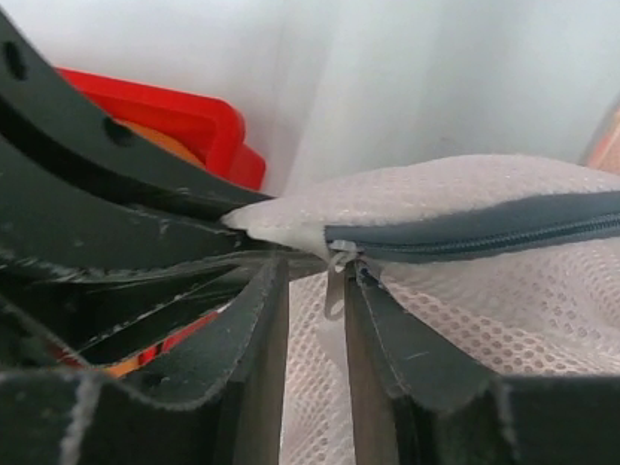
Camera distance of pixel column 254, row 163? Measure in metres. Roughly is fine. 0.39 m.
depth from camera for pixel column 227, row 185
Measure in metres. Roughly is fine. Somewhere near 0.17 m.
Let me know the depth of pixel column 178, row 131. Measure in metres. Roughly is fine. I'd say 0.40 m.
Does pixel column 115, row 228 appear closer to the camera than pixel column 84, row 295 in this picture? yes
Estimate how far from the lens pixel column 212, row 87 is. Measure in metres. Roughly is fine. Its depth is about 0.45 m.
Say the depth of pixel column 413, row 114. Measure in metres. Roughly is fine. That's 0.38 m.
